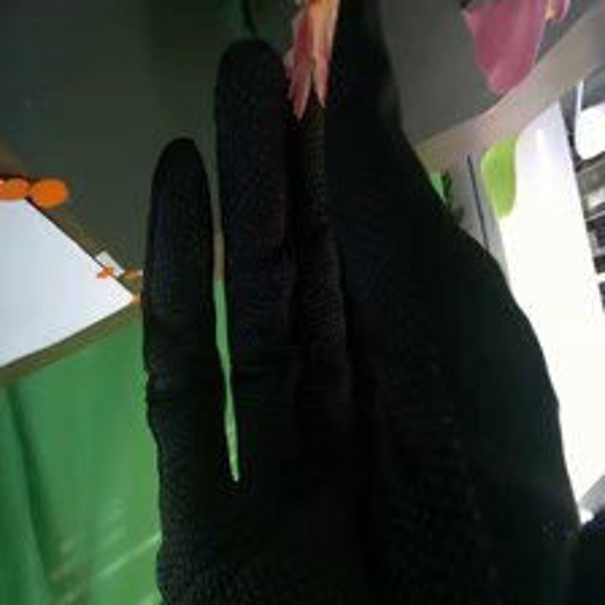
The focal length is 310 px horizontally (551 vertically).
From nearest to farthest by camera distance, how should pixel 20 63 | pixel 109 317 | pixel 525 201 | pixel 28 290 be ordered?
pixel 20 63
pixel 28 290
pixel 109 317
pixel 525 201

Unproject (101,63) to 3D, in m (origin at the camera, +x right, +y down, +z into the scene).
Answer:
(-0.073, -0.048, 0.109)

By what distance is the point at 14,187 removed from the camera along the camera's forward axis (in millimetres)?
132

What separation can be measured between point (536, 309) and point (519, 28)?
3.006m

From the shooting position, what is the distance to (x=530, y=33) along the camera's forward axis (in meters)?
0.141

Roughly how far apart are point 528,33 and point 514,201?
9.674 feet

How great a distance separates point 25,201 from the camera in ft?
0.466

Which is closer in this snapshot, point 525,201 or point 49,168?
point 49,168

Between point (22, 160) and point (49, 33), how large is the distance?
0.163 feet

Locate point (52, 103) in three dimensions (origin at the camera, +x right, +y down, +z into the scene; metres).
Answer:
(-0.094, -0.041, 0.112)

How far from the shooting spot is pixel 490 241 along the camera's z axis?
102.64 inches

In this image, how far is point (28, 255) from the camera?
6.87 inches

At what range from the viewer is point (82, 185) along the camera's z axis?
15.2 cm

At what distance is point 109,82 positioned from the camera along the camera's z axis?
0.116 metres

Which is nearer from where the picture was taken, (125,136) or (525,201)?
(125,136)

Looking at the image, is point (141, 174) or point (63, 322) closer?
point (141, 174)

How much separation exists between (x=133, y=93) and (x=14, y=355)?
0.259m

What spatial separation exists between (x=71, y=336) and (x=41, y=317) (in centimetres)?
7.0

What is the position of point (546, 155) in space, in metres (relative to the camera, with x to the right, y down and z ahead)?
(2.023, -0.685, 2.536)

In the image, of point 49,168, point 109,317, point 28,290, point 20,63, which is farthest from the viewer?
point 109,317

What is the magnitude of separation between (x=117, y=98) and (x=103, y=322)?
246 mm

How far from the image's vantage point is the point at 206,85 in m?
0.140

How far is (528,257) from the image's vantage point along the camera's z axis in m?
2.544
